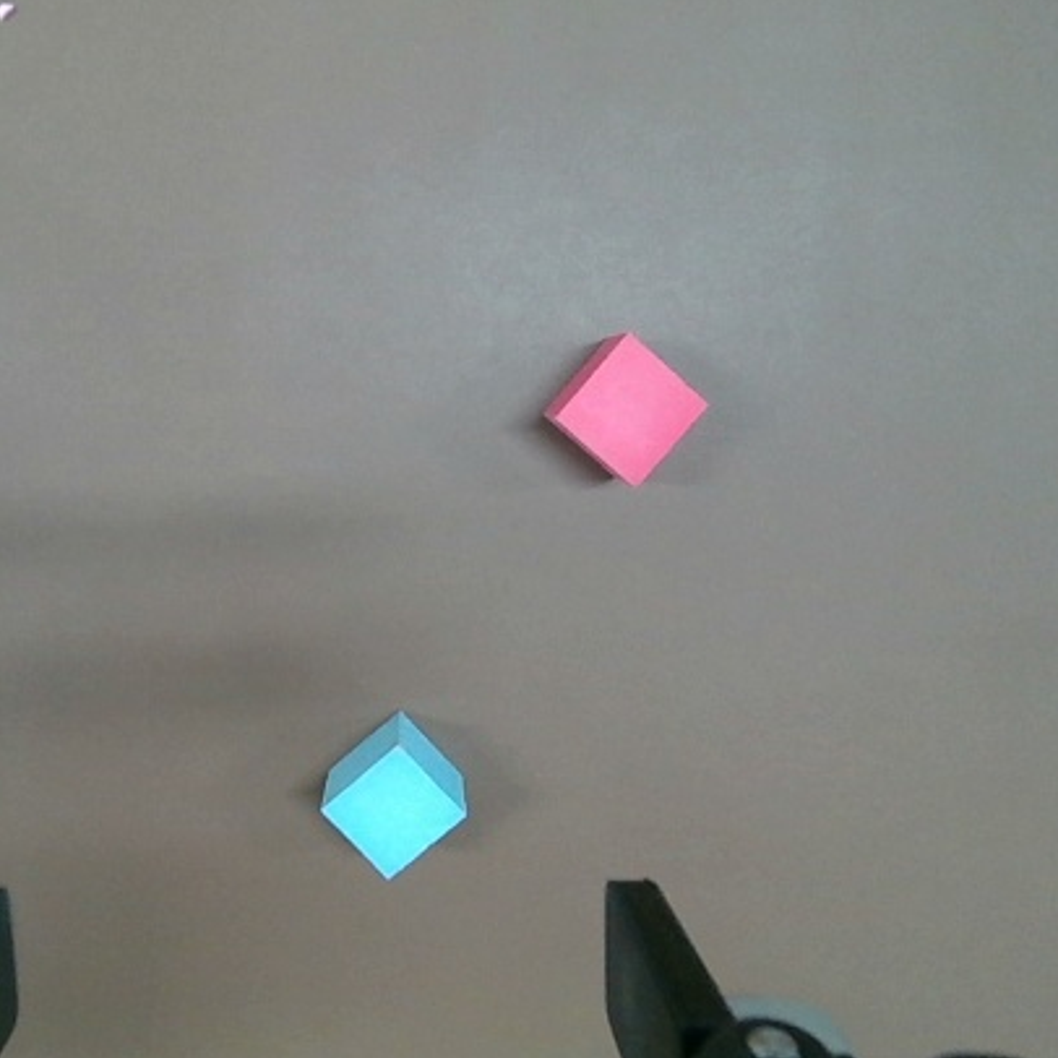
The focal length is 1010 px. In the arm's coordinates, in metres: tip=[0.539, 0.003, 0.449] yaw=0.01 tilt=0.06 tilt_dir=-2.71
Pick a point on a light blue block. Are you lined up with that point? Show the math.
Light blue block: at (392, 801)
Where the gripper would land: (394, 523)
Gap right in the image ≈ -0.003 m
Gap up in the image ≈ -0.152 m
Image right, in the arm's axes = (cos(yaw), sin(yaw)) = (cos(0.01), sin(0.01)) = (1.000, 0.010)
Image up, in the arm's axes = (-sin(yaw), cos(yaw)) = (-0.010, 1.000)
Move = gap right × image right + gap up × image up = -0.003 × (1.000, 0.010) + (-0.152) × (-0.010, 1.000) = (-0.001, -0.152) m
Target = tip + move = (0.539, 0.003) + (-0.001, -0.152) = (0.538, -0.149) m
Distance to move = √((-0.001)² + (-0.152)²) = 0.152 m
Lined up (within 0.02 m)? 0.152 ≥ 0.02, so no
